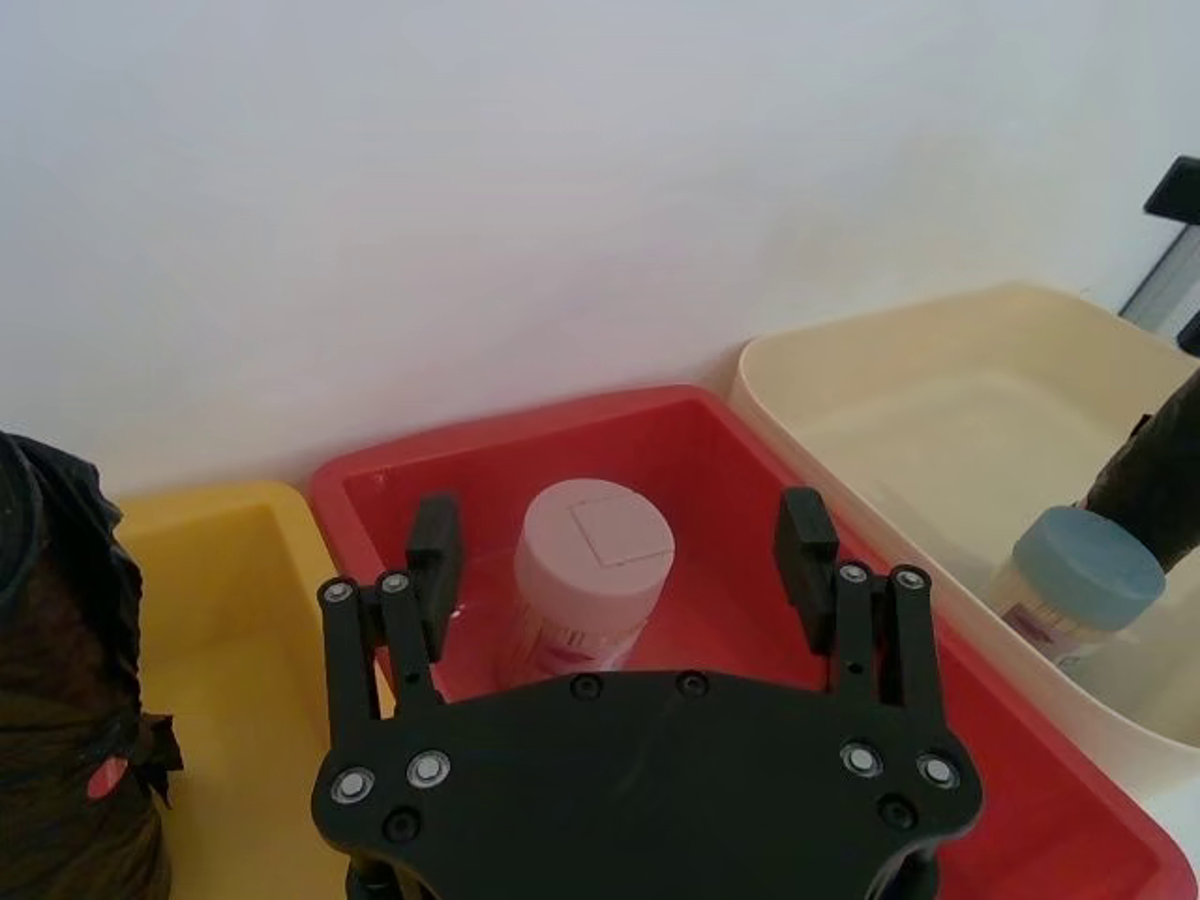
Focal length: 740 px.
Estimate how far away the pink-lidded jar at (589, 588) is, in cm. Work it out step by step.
Real size ≈ 4.6 cm
Endpoints: (515, 577), (656, 598)
Apparent size = √((656 − 515)² + (598 − 577)²) = 143 px
Depth = focal length × real size ÷ apparent size = 740 × 4.6 ÷ 143 = 23.8 cm
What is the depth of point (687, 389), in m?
0.349
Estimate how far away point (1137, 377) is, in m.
0.525
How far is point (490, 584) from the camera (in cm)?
31.2
